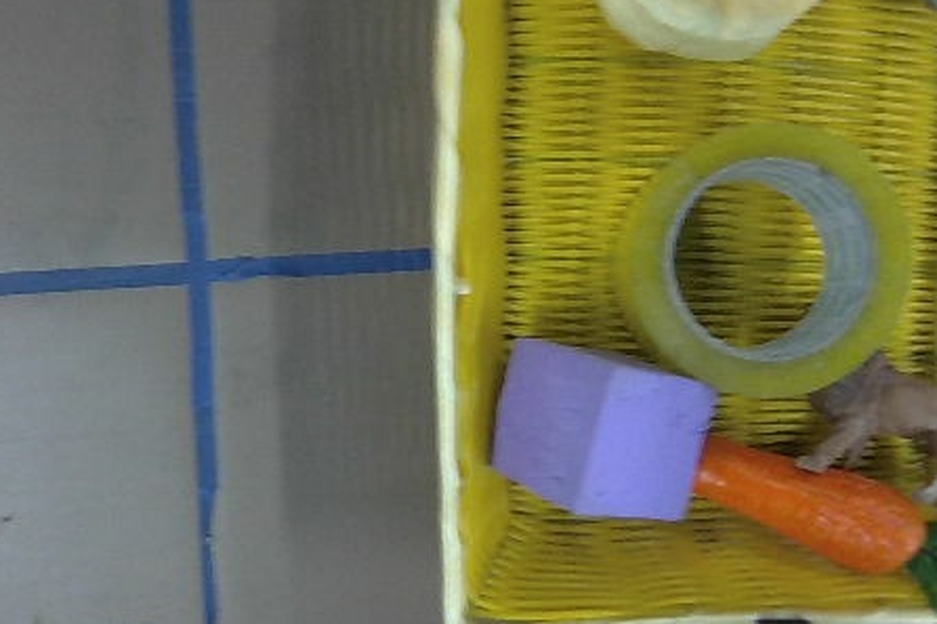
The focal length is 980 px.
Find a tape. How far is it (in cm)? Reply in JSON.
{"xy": [816, 167], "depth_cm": 38.9}
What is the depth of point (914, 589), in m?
0.425
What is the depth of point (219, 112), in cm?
42.8
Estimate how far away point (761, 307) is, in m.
0.457
